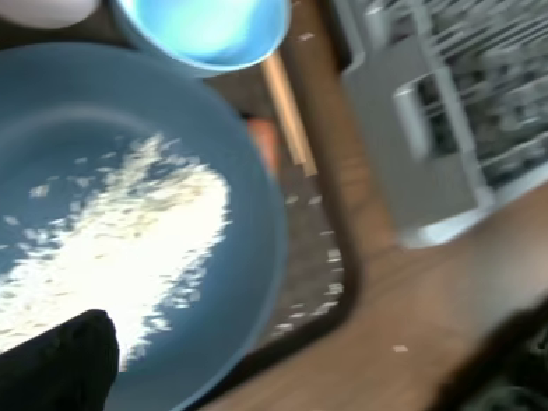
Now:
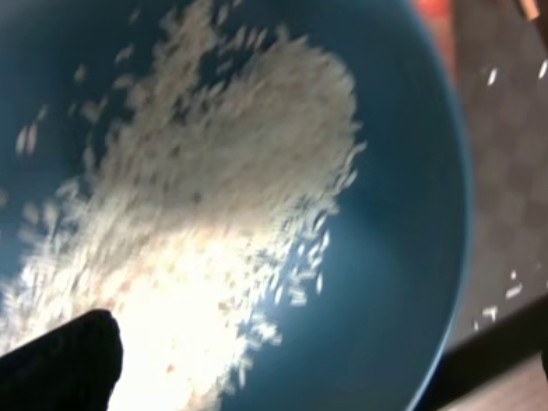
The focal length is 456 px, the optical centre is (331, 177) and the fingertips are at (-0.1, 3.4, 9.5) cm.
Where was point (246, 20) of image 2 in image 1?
[178, 151]
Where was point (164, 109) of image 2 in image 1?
[124, 187]
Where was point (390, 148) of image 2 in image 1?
[244, 223]
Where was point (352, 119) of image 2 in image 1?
[226, 207]
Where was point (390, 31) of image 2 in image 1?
[252, 168]
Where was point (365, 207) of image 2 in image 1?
[227, 254]
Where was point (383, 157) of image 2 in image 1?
[240, 227]
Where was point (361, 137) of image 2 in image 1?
[230, 217]
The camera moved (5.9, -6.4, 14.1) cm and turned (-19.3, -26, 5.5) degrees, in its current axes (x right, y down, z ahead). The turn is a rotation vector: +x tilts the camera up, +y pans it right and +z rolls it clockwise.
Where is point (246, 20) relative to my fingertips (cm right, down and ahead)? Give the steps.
In image 1: (178, 151)
Lens distortion: small
Without the rotation = (178, 151) rotated by (19.3, 26, -5.5) degrees = (379, -4)
Parallax in x = 379 - 246 = 133 px
Pixels from centre = 379 - 331 = 48 px
Depth = (focal length × move right - pixels from centre × move ahead) / parallax = (456 × 5.9 - 48 × 14.1) / 133 = (2690.4 - 676.8) / 133 = 2013.6 / 133 = 15.1 cm
Right of the camera = (x - centre x) × depth / focal length = (246 - 331) × 15.1 / 456 = -2.8 cm
Down from the camera = (y - centre y) × depth / focal length = (20 - 177) × 15.1 / 456 = -5.2 cm
From the fingertips = (right, down, depth) - fingertips = (-2.8, -5.2, 15.1) - (-0.1, 3.4, 9.5) = (-2.7, -8.6, 5.6) cm
If I closed now, would that point be between the fingertips? no
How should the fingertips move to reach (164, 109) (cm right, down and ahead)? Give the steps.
In image 1: (124, 187)
Lens distortion: small
Without the rotation = (124, 187) rotated by (19.3, 26, -5.5) degrees = (336, 42)
Parallax in x = 336 - 164 = 172 px
Pixels from centre = 336 - 331 = 5 px
Depth = (focal length × move right - pixels from centre × move ahead) / parallax = (456 × 5.9 - 5 × 14.1) / 172 = (2690.4 - 70.5) / 172 = 2619.9 / 172 = 15.2 cm
Right of the camera = (x - centre x) × depth / focal length = (164 - 331) × 15.2 / 456 = -5.6 cm
Down from the camera = (y - centre y) × depth / focal length = (109 - 177) × 15.2 / 456 = -2.3 cm
From the fingertips = (right, down, depth) - fingertips = (-5.6, -2.3, 15.2) - (-0.1, 3.4, 9.5) = (-5.5, -5.7, 5.7) cm
If I closed now, would that point be between the fingertips? no
